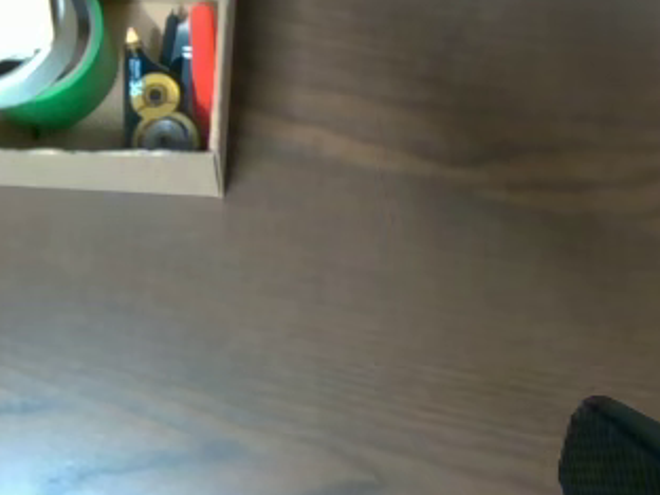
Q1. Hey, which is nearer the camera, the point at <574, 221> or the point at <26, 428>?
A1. the point at <26, 428>

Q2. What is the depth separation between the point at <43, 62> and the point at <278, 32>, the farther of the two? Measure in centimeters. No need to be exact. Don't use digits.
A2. ten centimetres

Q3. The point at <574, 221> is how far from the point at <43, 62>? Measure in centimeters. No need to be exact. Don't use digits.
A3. thirty-three centimetres

